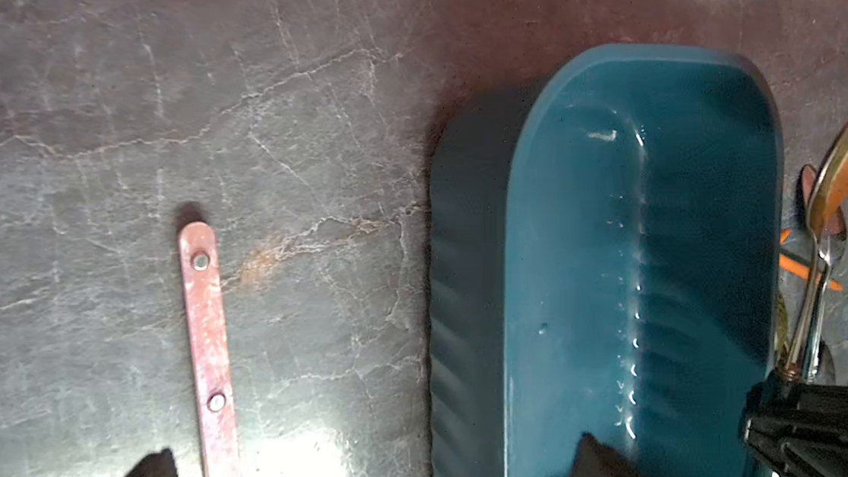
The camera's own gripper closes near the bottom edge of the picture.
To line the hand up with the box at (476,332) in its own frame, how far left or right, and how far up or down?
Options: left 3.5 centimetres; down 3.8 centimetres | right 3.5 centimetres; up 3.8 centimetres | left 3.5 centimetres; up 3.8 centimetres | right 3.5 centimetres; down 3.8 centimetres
right 3.5 centimetres; down 3.8 centimetres
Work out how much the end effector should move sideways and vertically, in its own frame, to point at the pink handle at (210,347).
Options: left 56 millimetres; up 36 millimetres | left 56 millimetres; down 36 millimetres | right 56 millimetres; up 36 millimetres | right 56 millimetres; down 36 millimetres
left 56 millimetres; down 36 millimetres
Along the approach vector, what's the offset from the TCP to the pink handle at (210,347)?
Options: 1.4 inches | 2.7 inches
2.7 inches
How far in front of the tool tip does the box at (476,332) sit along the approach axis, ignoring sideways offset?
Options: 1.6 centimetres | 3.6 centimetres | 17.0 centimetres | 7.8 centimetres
7.8 centimetres
